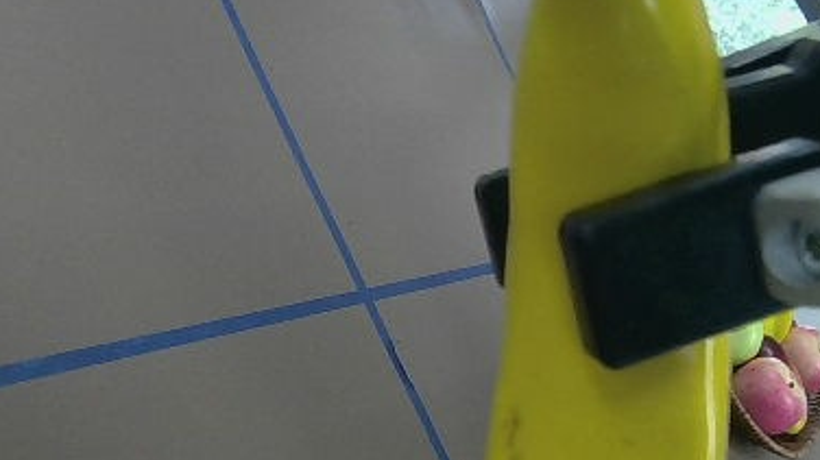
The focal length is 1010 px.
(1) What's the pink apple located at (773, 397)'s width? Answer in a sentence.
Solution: The real width of the pink apple located at (773, 397) is roughly 66 millimeters.
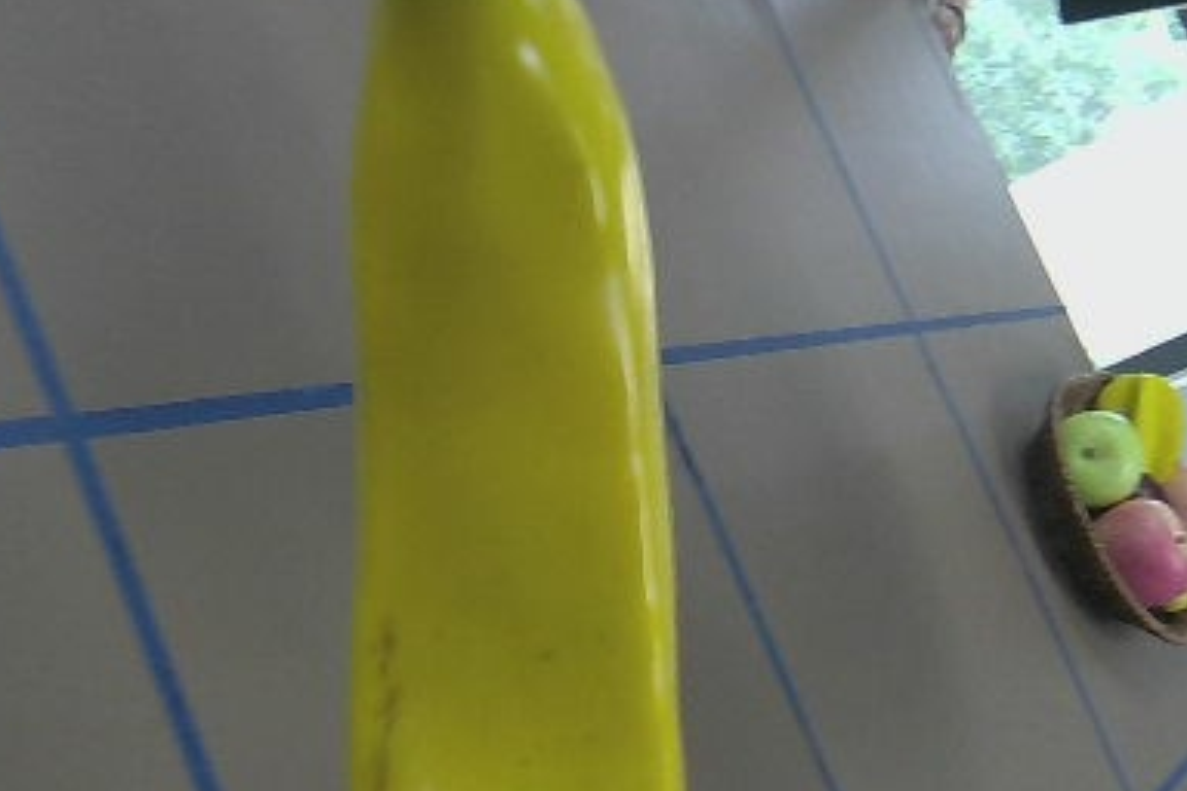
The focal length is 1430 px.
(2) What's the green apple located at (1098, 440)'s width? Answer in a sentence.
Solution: The real width of the green apple located at (1098, 440) is roughly 58 millimeters.
